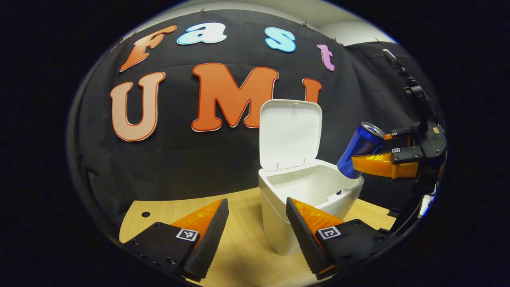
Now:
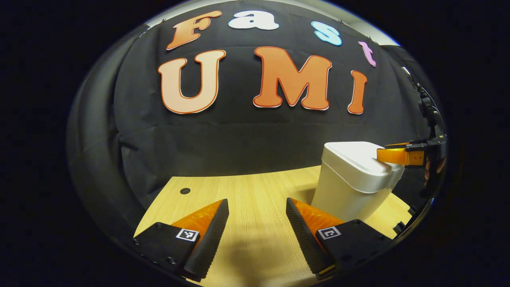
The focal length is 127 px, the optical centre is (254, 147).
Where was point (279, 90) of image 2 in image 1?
[217, 111]
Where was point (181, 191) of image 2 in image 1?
[142, 214]
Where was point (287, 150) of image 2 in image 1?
[234, 171]
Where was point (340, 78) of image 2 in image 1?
[288, 89]
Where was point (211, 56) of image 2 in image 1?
[151, 80]
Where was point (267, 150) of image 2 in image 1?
[213, 174]
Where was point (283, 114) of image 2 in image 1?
[226, 136]
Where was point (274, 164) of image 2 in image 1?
[224, 187]
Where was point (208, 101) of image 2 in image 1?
[150, 128]
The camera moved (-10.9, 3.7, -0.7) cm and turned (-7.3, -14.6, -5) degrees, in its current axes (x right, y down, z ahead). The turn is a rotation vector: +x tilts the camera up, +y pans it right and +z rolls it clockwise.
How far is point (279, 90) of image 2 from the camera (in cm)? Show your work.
In image 1: (217, 111)
Lens distortion: too large to triangulate
Estimated depth ≈ 46.8 cm
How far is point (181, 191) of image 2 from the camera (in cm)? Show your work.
In image 1: (142, 214)
Lens distortion: too large to triangulate
Estimated depth ≈ 51.3 cm
